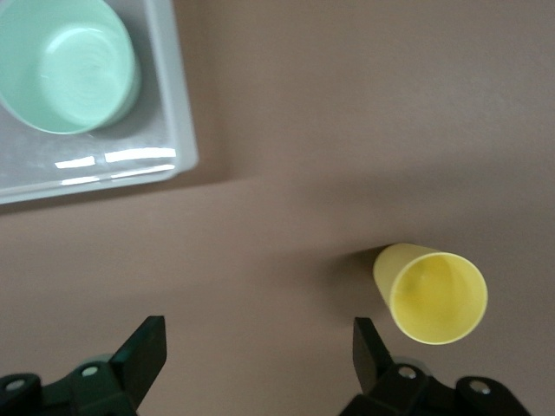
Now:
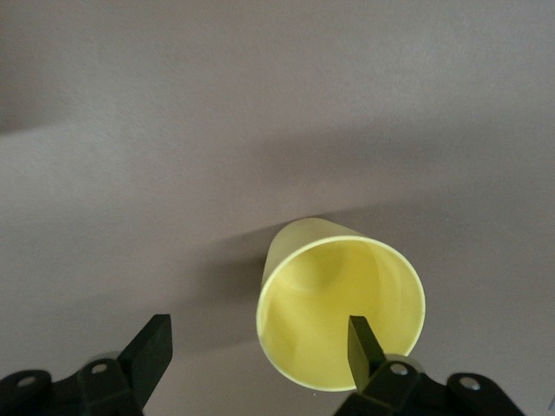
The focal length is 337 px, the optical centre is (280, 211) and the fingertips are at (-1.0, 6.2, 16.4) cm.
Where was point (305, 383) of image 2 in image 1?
[429, 342]
